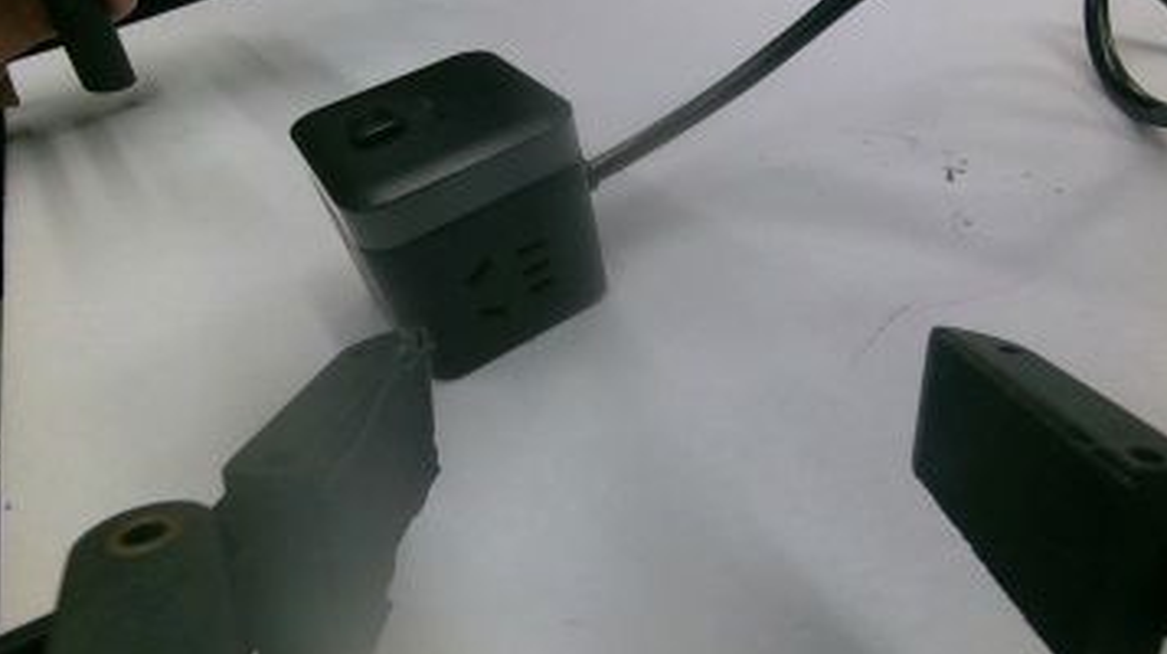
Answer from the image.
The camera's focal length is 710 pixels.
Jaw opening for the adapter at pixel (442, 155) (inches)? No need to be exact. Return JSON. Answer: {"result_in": 2}
